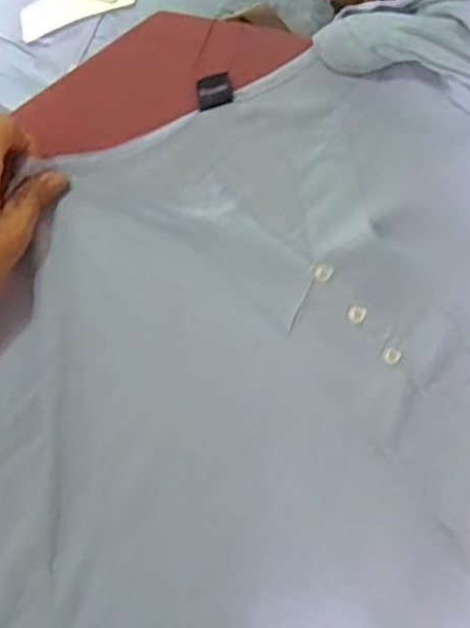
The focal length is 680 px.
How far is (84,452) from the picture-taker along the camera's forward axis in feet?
1.320

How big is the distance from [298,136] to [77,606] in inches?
12.06

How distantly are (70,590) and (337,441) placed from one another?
6.50 inches

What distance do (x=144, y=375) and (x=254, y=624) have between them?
0.477 feet

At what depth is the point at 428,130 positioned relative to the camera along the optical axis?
1.424 feet

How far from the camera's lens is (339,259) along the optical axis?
42.1cm

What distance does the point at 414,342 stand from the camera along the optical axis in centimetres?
40.9

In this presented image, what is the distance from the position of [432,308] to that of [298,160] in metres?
0.128

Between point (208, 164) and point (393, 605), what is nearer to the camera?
point (393, 605)

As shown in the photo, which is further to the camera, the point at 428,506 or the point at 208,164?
the point at 208,164

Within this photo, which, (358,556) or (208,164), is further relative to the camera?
(208,164)

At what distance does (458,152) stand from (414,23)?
96mm

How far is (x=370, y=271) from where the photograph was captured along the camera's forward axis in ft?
1.373

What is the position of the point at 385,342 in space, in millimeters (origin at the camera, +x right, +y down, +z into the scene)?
(90, 16, 411)

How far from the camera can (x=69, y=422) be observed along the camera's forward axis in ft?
1.327

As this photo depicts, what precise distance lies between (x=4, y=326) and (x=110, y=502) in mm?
120

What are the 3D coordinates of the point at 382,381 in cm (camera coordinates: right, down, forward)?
(8.6, 3.9, 40.6)

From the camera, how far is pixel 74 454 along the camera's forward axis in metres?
0.401

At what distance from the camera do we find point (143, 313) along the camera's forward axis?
414mm

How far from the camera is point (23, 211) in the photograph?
0.409 meters

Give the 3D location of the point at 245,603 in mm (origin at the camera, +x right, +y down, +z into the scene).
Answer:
(6, 154, 388)
